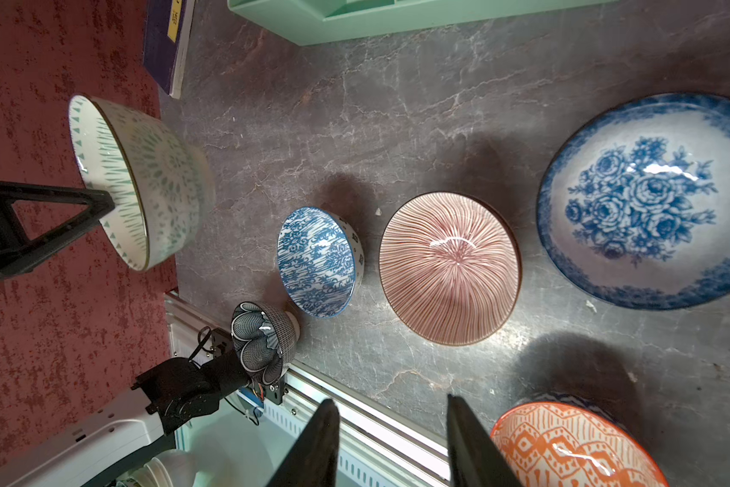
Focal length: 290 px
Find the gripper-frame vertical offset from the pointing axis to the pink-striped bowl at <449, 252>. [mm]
32 mm down
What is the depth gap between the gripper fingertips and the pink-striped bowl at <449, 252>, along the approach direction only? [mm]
177 mm
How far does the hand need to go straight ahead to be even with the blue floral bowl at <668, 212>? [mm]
129 mm
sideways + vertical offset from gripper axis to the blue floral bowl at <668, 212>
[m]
0.193 m right and 0.021 m up
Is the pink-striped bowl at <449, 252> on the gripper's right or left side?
right
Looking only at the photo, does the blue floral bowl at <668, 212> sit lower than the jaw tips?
no
